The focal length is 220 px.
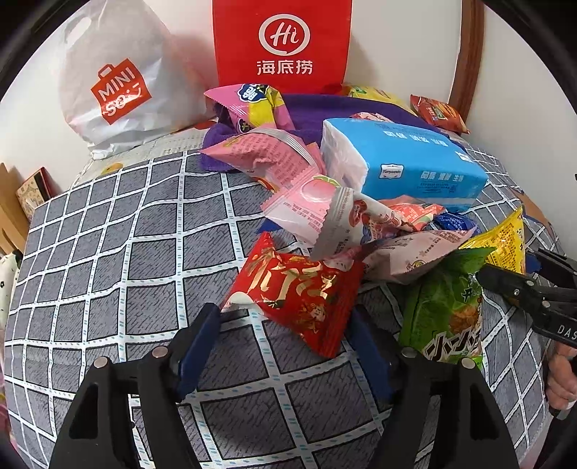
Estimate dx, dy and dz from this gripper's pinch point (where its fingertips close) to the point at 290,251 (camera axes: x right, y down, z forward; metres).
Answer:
(0.004, -0.034, 0.013)

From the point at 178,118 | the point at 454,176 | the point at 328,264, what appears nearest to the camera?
the point at 328,264

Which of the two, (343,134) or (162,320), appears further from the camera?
(343,134)

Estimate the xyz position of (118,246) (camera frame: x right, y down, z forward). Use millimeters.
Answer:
(-136, -3, 146)

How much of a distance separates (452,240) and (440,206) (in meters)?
0.063

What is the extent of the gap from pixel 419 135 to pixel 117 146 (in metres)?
0.430

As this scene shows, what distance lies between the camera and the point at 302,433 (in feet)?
0.250

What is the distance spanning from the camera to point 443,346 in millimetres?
78

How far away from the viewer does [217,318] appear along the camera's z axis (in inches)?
4.07

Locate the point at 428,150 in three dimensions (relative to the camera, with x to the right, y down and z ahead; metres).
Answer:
(0.118, -0.082, 0.140)

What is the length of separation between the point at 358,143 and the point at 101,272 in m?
0.215

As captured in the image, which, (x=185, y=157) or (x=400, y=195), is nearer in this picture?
(x=400, y=195)

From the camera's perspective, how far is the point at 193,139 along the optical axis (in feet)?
0.902

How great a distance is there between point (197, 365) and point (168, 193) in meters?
0.162

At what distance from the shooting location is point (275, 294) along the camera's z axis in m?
0.103

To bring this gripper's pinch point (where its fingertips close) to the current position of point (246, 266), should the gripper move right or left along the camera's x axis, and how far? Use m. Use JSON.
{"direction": "left", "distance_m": 0.021}

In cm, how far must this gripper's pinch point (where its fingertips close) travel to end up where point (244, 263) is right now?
3.8

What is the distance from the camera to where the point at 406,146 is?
0.454 feet

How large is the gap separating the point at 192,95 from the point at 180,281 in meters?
0.323

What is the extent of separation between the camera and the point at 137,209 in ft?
0.560

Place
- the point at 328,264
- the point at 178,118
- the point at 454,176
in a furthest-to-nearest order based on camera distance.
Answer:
the point at 178,118
the point at 454,176
the point at 328,264

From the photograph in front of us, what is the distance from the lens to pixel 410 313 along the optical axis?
0.305ft

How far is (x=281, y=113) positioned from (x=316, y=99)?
0.169 meters

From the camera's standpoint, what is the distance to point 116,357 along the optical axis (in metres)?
0.093

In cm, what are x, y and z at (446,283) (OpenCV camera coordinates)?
(7.6, 1.5, 8.3)

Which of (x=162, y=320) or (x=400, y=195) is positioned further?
(x=400, y=195)

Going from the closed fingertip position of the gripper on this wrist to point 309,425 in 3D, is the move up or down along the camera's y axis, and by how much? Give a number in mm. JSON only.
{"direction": "down", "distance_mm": 46}
